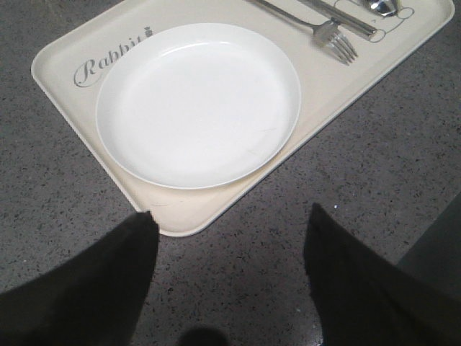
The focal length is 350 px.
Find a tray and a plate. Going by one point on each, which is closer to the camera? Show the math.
Tray: at (70, 68), depth ≈ 37.6 cm
Plate: at (199, 104), depth ≈ 33.5 cm
Compare the depths: 33.5 < 37.6
Closer: plate
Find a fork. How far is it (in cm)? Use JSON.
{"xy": [328, 36], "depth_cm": 36.5}
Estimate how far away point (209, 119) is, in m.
0.326
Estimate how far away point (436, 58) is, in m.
0.344
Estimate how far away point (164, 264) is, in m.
0.268
